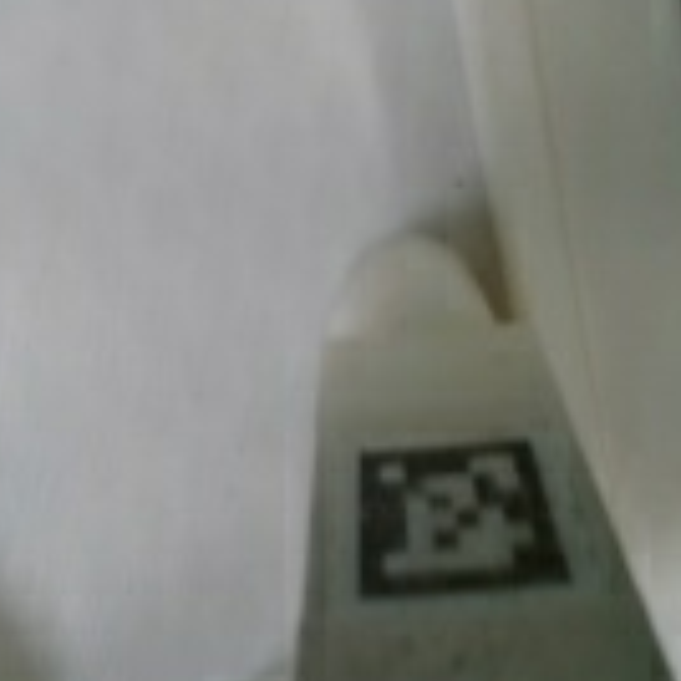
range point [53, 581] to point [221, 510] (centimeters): 3
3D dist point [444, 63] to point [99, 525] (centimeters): 8
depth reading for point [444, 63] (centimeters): 13
